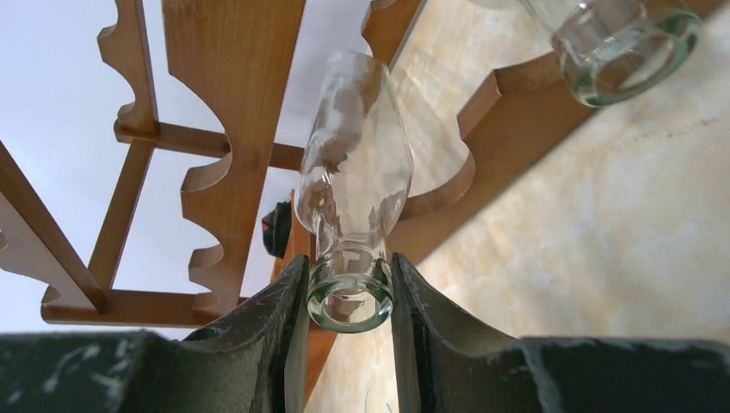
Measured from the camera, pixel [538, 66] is 13.5 cm away.
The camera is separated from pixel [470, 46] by 23.8 cm.
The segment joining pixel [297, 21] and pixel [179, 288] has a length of 72.3 cm.
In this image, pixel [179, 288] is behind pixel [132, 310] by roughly 37.8 cm.
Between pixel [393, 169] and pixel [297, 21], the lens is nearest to pixel [297, 21].
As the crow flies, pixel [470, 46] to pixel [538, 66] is 11.6 cm.
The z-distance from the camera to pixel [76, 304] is 29.9 cm.
